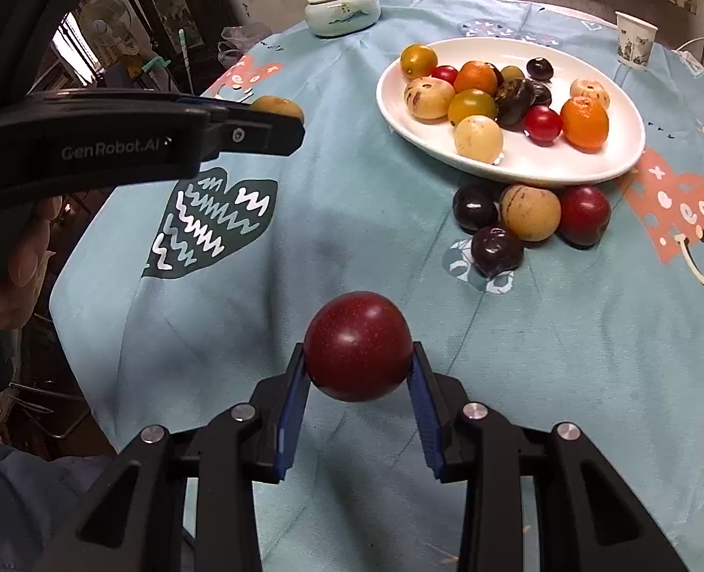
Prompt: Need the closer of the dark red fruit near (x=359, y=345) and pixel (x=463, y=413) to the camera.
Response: pixel (x=463, y=413)

